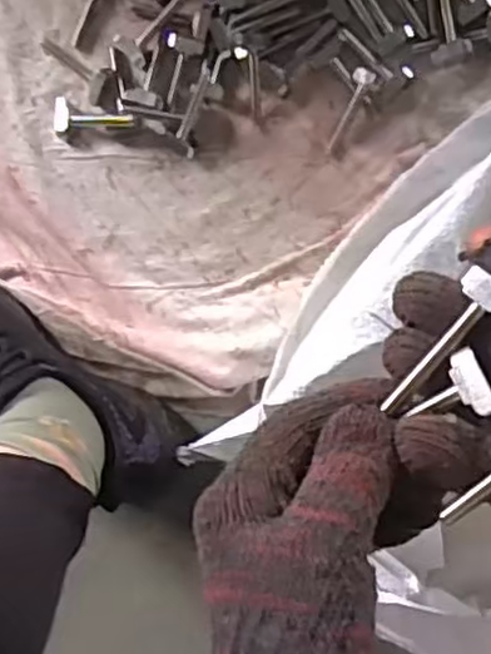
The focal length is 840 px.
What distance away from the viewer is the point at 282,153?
23.41 inches

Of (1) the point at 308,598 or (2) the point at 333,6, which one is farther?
(2) the point at 333,6

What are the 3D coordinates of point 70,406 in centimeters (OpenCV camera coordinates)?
(-11.0, 5.1, 52.8)

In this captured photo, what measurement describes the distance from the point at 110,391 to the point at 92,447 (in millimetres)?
50

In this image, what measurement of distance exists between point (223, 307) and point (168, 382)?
6.8 cm

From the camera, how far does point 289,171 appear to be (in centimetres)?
59.4

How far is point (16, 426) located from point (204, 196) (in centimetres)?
21.4

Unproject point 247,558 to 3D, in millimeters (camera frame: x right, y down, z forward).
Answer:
(1, 76, 270)

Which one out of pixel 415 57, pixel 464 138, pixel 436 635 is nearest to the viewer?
pixel 436 635

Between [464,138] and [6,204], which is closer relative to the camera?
[464,138]

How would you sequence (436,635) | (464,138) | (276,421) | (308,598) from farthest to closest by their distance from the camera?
1. (464,138)
2. (436,635)
3. (276,421)
4. (308,598)

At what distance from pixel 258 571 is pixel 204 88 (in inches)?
15.90

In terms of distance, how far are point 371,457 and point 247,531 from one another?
49 mm

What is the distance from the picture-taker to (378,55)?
1.901ft

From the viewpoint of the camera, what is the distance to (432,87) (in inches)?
22.69

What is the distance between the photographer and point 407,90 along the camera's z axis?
0.578 m

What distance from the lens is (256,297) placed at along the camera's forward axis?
0.590 m

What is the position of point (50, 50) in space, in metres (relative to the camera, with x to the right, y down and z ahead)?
(-0.138, -0.195, 0.616)

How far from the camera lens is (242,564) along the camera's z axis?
0.887 ft

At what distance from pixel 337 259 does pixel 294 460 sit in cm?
14.8

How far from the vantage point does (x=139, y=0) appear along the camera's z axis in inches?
23.69

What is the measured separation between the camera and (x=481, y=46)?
572 mm

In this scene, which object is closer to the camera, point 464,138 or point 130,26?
point 464,138
